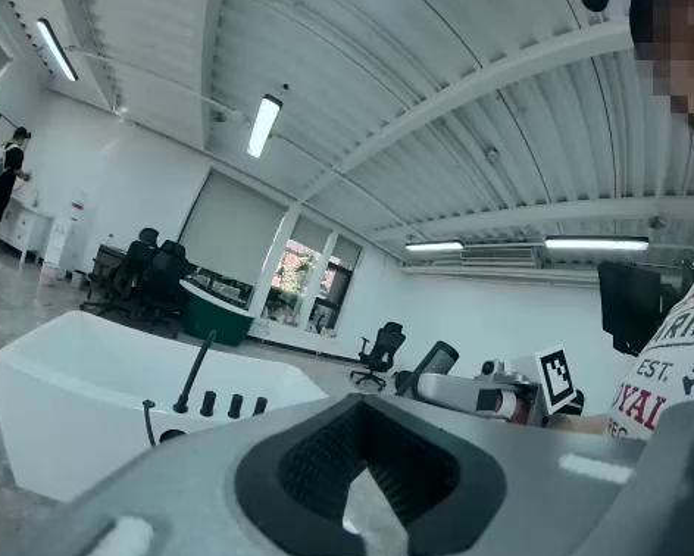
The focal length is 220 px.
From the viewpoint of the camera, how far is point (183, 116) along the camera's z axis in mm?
2382

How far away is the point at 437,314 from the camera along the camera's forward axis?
445.2 centimetres

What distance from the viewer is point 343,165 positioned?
8.672 ft

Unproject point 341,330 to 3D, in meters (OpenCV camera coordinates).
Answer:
(-0.117, 1.152, 4.789)

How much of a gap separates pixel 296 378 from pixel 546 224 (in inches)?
131.42

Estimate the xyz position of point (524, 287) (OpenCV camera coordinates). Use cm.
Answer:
(307.9, 14.0, 321.8)

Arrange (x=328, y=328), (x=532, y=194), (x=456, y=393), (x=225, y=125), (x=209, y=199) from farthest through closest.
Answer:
(x=328, y=328) > (x=209, y=199) > (x=225, y=125) > (x=532, y=194) > (x=456, y=393)

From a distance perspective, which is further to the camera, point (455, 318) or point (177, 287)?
point (455, 318)

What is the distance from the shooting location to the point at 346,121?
206.4cm

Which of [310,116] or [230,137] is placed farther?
[230,137]

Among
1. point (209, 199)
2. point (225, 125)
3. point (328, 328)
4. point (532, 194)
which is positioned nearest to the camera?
point (532, 194)

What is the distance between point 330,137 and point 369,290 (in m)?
3.426

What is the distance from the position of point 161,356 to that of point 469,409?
4.981ft

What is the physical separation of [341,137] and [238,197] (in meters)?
2.346

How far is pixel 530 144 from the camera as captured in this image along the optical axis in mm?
1419

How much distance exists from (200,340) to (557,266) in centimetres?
572.5

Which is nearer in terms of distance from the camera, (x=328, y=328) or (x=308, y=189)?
(x=308, y=189)

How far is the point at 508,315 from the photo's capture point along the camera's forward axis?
129.60 inches

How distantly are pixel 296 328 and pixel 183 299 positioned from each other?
7.145 ft

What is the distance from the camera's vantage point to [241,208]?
3.757 m

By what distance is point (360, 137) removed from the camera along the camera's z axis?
2237mm

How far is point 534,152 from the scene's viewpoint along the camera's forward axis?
1.459m

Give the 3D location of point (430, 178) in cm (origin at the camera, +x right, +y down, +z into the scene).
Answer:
(100.8, -122.9, 249.9)
